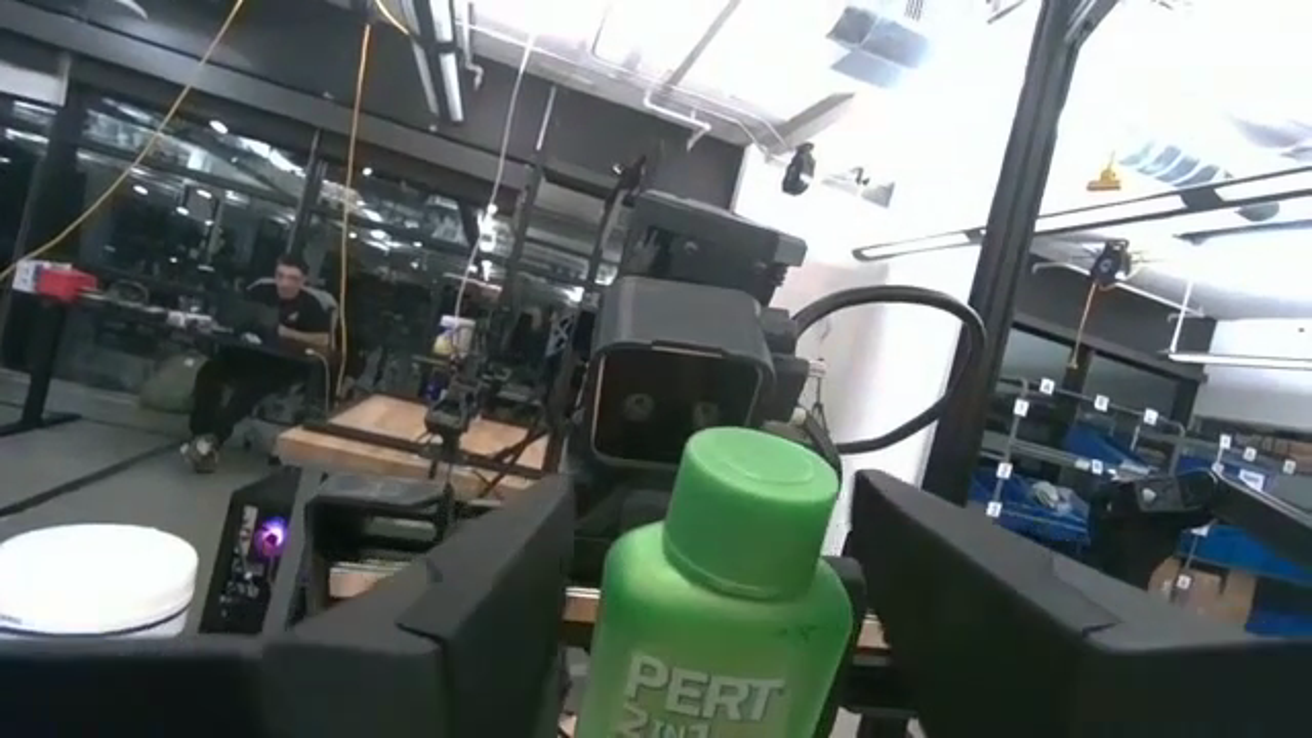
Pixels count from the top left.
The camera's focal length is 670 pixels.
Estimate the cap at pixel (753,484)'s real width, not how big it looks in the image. Close to 21 mm.
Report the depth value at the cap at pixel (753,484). 87 mm from the camera.
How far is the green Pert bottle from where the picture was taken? Looks like 86 mm.
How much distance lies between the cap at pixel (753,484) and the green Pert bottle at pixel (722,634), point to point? They're about 20 mm apart.
